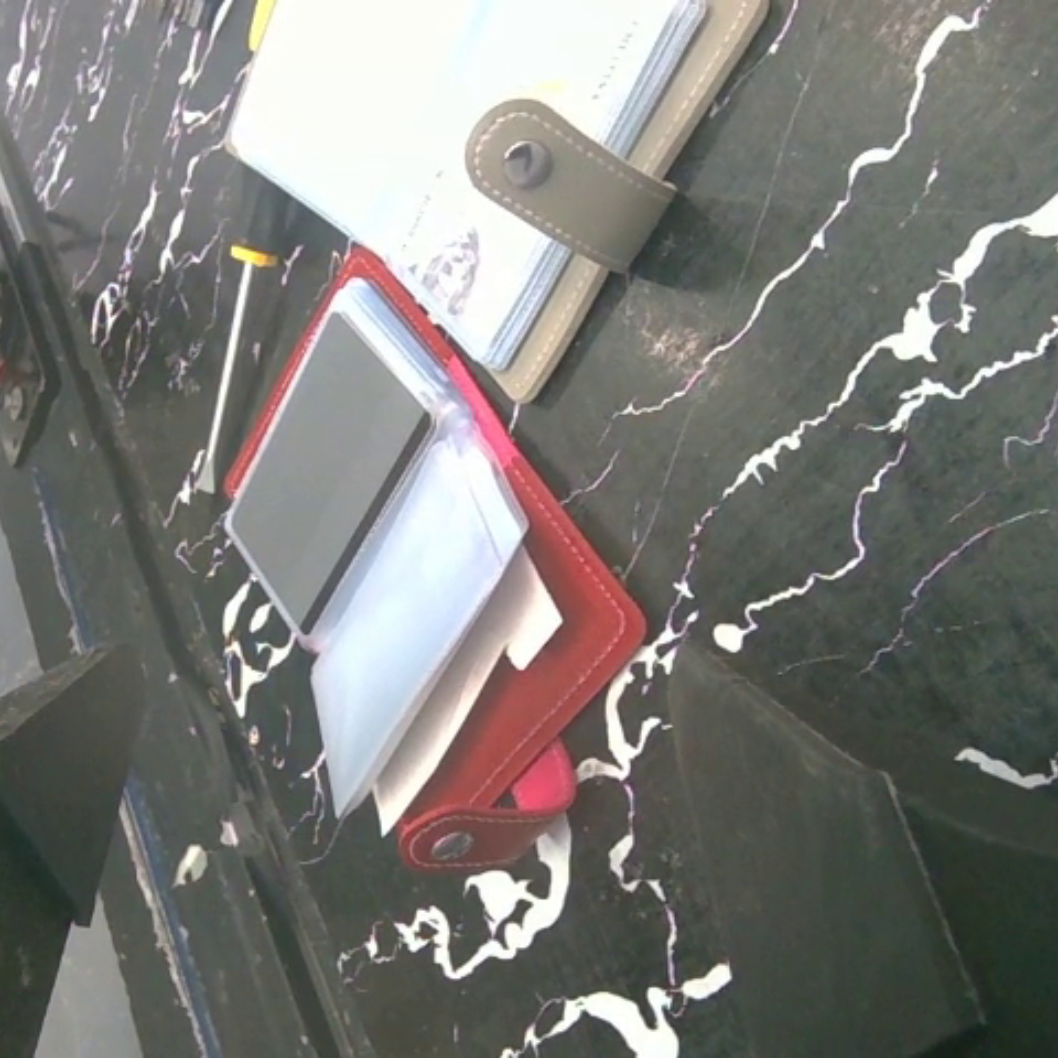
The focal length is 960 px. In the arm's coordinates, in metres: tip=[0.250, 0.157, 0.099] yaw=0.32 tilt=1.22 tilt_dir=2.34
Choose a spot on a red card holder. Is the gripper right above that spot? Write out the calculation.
Red card holder: pixel (470, 827)
Where the gripper would land: (691, 653)
Gap right in the image ≈ -0.036 m
Gap up in the image ≈ -0.036 m
Image right, in the arm's axes = (cos(yaw), sin(yaw)) = (cos(0.32), sin(0.32)) = (0.949, 0.315)
Image up, in the arm's axes = (-sin(yaw), cos(yaw)) = (-0.315, 0.949)
Move = gap right × image right + gap up × image up = -0.036 × (0.949, 0.315) + (-0.036) × (-0.315, 0.949) = (-0.023, -0.046) m
Goal = tip + move = (0.250, 0.157) + (-0.023, -0.046) = (0.227, 0.111) m
Length of the move = √((-0.023)² + (-0.046)²) = 0.051 m
Lined up (within 0.02 m)? 0.051 ≥ 0.02, so no
